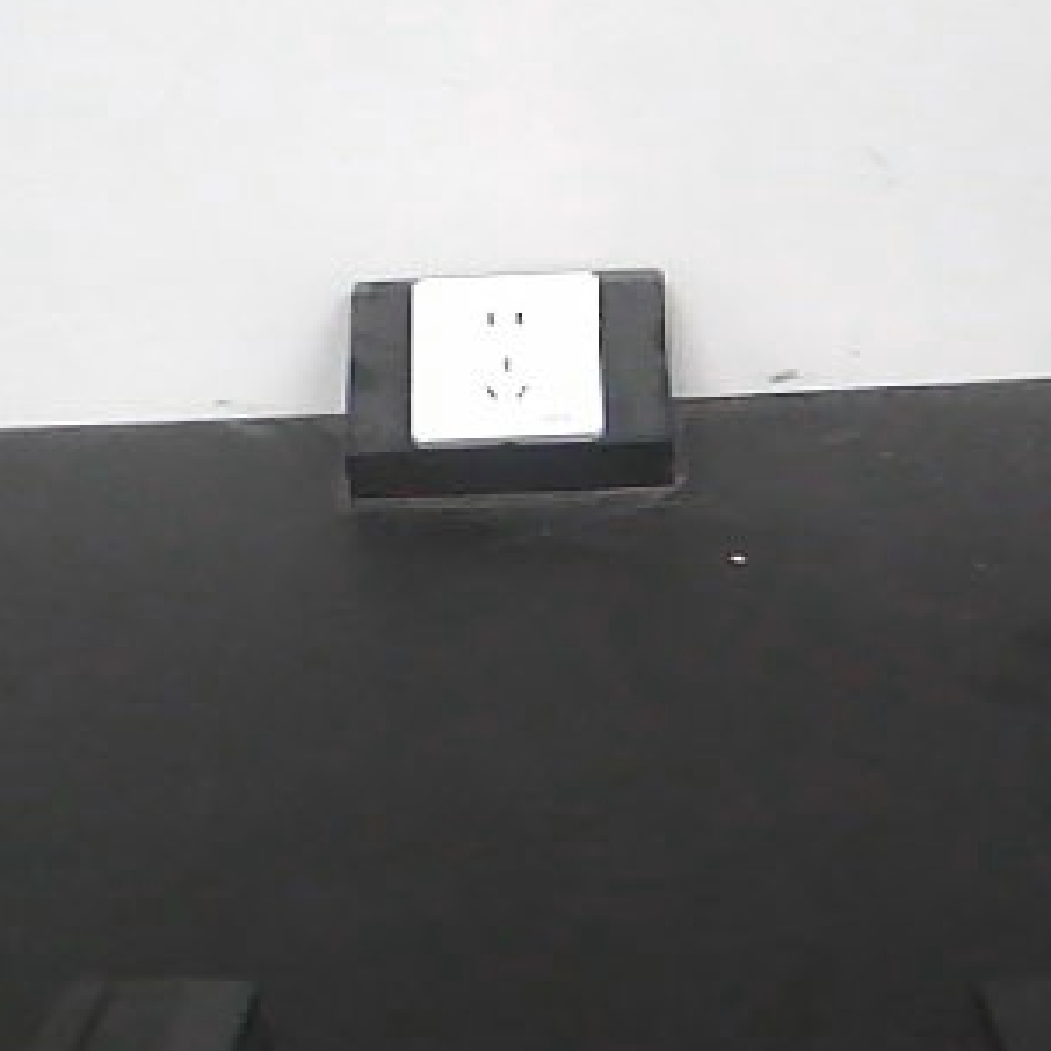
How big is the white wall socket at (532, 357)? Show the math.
Physical span ≈ 8.4 cm
Opposite edges: (412, 363), (600, 355)
Span in pixels = √((600 - 412)² + (363 - 355)²) = 188 px
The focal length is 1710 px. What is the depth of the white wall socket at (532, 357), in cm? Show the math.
Depth = focal length × physical span / span in pixels = 1710 × 8.4 / 188 = 76.4 cm
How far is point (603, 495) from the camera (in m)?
0.76
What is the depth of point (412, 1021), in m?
0.51
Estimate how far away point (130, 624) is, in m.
0.69
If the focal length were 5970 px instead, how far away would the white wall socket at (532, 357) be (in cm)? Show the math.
Depth = focal length × physical span / span in pixels = 5970 × 8.4 / 188 = 266.7 cm
